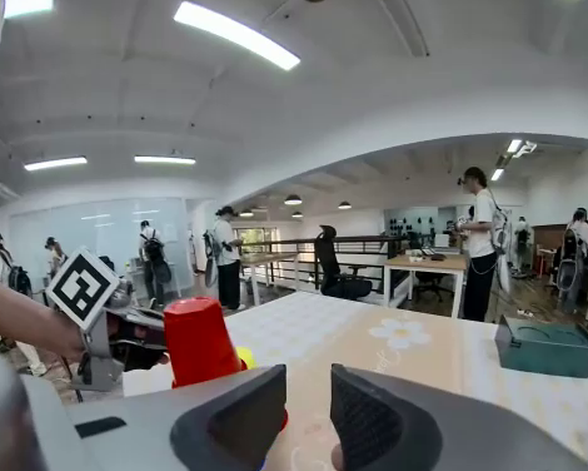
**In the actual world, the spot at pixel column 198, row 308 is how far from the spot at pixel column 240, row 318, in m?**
0.579

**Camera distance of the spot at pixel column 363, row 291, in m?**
1.775

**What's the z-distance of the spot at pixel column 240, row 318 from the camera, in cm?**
63.8

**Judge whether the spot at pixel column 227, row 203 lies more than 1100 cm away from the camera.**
nope

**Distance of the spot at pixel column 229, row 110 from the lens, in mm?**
3094

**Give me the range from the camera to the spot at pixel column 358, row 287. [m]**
1.821

